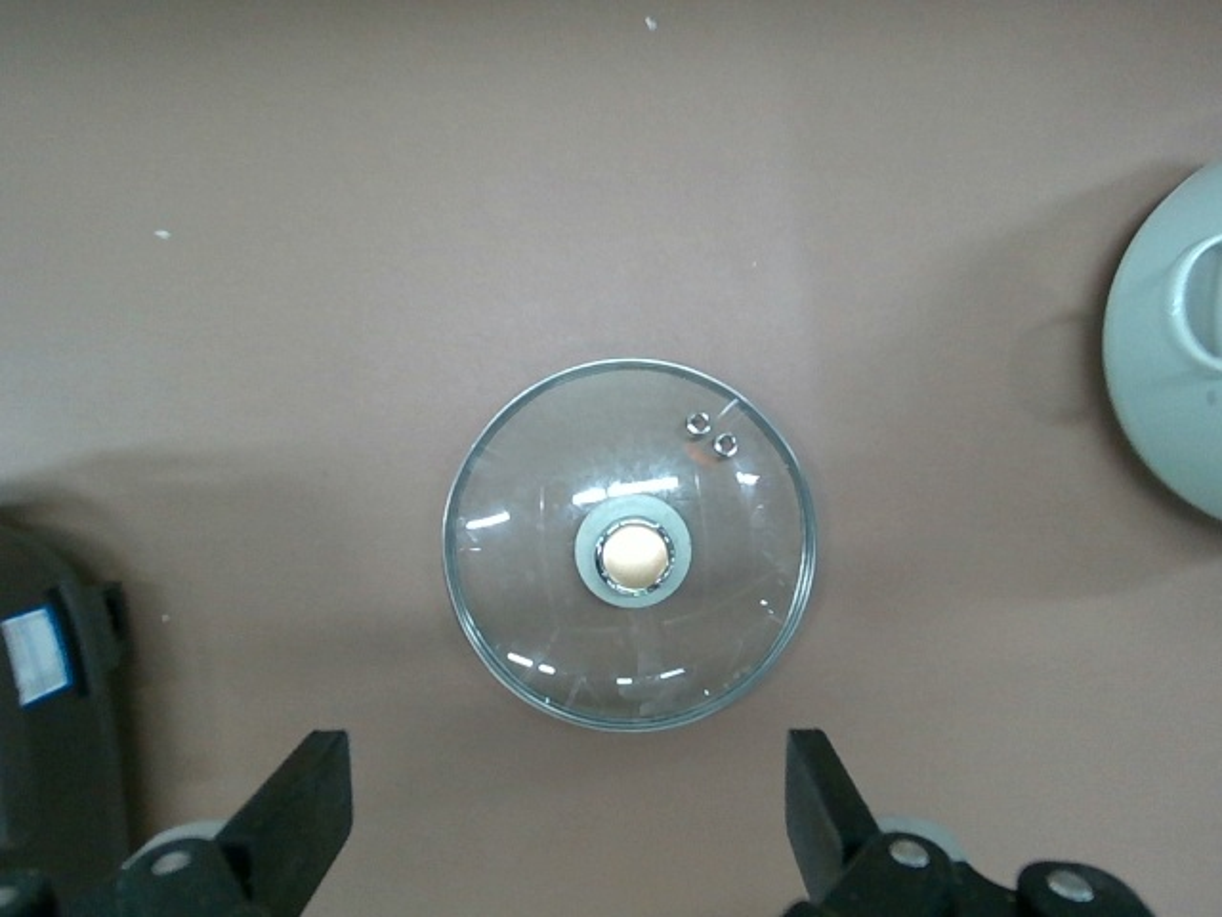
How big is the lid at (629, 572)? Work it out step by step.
Real size: about 23.7 cm
Edge pixels: (629, 360), (629, 730)
Apparent size = 730 - 360 = 370 px
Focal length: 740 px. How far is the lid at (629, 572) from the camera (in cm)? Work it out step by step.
Depth = focal length * real size / apparent size = 740 * 23.7 / 370 = 47.4 cm
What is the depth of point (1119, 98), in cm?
48.1
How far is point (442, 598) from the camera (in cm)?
47.6
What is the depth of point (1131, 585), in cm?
48.6
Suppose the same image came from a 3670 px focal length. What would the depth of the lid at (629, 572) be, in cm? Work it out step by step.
Depth = focal length * real size / apparent size = 3670 * 23.7 / 370 = 235.1 cm
